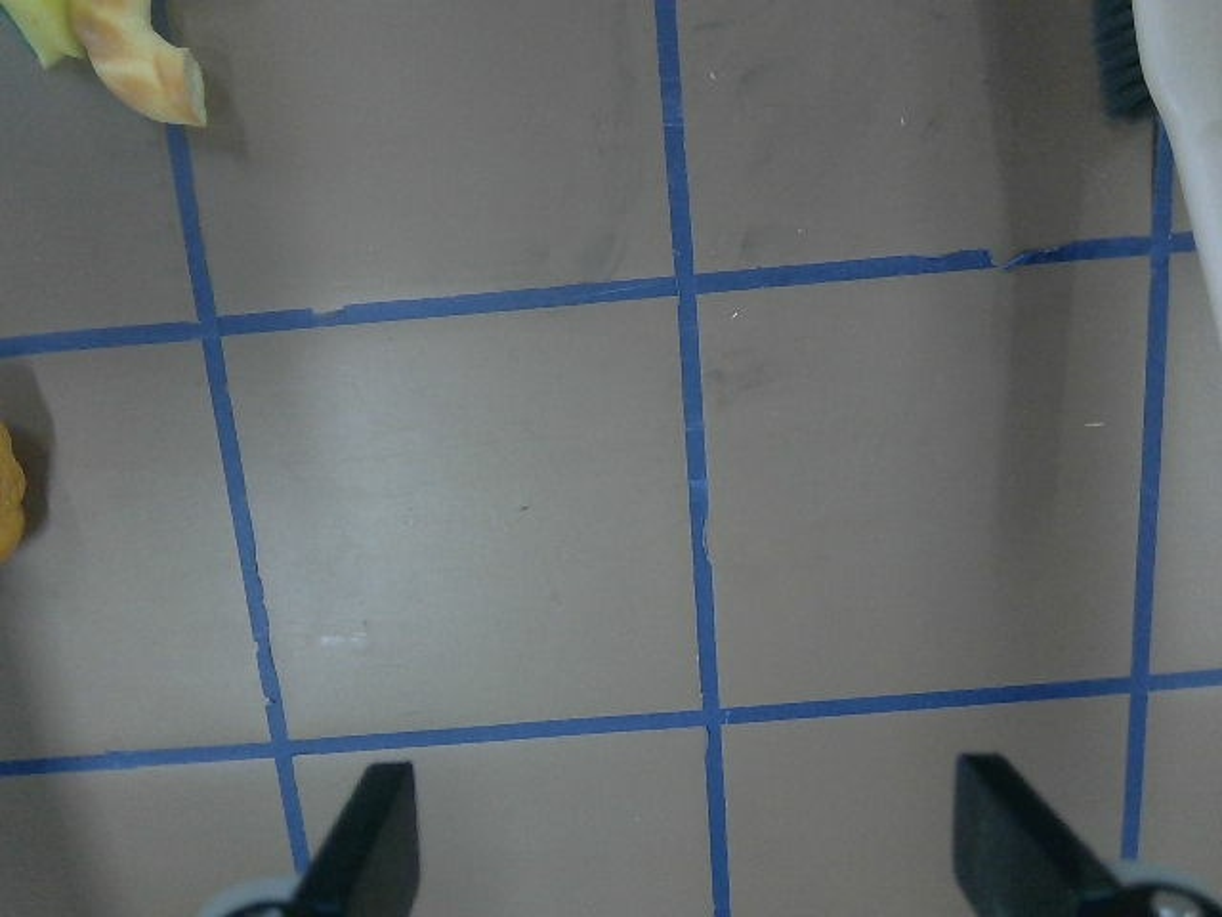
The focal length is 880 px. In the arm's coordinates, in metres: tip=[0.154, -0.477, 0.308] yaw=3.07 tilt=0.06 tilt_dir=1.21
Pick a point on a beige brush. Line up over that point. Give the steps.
Beige brush: pixel (1173, 56)
Where the gripper would land: (649, 479)
Gap right in the image ≈ 0.223 m
Gap up in the image ≈ 0.191 m
Image right, in the arm's axes = (cos(yaw), sin(yaw)) = (cos(3.07), sin(3.07)) = (-0.997, 0.072)
Image up, in the arm's axes = (-sin(yaw), cos(yaw)) = (-0.072, -0.997)
Move = gap right × image right + gap up × image up = 0.223 × (-0.997, 0.072) + 0.191 × (-0.072, -0.997) = (-0.236, -0.174) m
New position = tip + move = (0.154, -0.477) + (-0.236, -0.174) = (-0.082, -0.651) m
Distance to move = √((-0.236)² + (-0.174)²) = 0.293 m
Lined up before moving (within 0.02 m)? 0.293 ≥ 0.02, so no
